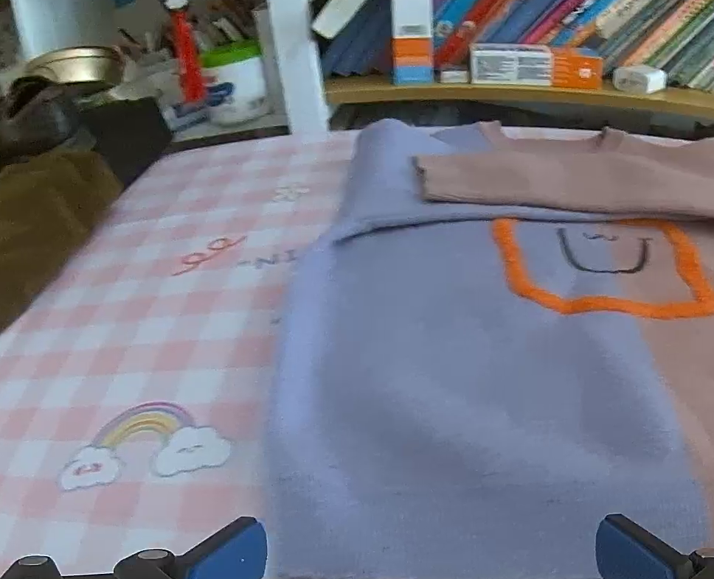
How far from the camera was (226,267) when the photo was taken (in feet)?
1.293

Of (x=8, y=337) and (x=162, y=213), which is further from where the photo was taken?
(x=162, y=213)

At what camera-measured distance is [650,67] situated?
0.548m

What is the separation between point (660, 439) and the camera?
211 mm

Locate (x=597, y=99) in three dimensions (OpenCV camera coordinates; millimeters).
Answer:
(255, -222, 548)

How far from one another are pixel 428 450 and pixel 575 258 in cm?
17.7

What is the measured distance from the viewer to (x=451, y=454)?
0.725ft

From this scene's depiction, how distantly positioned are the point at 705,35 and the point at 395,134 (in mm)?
422

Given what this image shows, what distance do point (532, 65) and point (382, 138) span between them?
21.9 centimetres

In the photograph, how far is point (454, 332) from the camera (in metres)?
0.287

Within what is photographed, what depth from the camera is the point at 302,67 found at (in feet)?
1.857

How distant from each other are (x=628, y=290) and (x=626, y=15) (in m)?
0.443

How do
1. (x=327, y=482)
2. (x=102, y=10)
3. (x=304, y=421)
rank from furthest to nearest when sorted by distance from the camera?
(x=102, y=10) > (x=304, y=421) > (x=327, y=482)

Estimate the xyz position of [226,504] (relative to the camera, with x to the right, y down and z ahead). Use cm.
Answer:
(-6.1, 9.4, 23.1)

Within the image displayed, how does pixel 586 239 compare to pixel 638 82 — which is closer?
pixel 586 239

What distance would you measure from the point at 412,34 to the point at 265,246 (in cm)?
31.2

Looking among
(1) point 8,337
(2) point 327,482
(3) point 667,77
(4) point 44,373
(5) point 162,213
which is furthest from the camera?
(3) point 667,77

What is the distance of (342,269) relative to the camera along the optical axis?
0.352 meters

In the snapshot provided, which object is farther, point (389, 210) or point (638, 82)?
point (638, 82)

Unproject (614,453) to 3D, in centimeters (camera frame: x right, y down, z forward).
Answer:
(11.0, 6.8, 20.9)

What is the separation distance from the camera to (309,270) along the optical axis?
1.106 ft

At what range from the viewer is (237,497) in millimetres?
232

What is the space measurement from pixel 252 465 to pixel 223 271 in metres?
0.180
